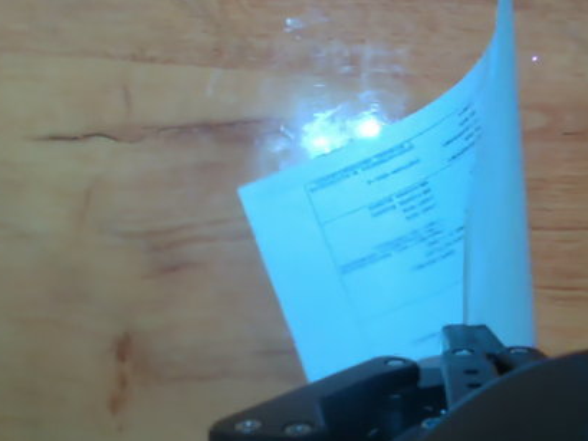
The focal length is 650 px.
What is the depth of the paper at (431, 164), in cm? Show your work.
Actual size ~ 15.9 cm
Edges: (272, 175), (519, 158)
Size in the image = sqrt((519 - 272)**2 + (175 - 158)**2) = 248 px
Distance = focal length * actual size / size in the image = 650 * 15.9 / 248 = 41.7 cm
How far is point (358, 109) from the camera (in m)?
0.426
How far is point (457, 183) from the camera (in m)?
0.416
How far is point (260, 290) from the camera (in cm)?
41.8
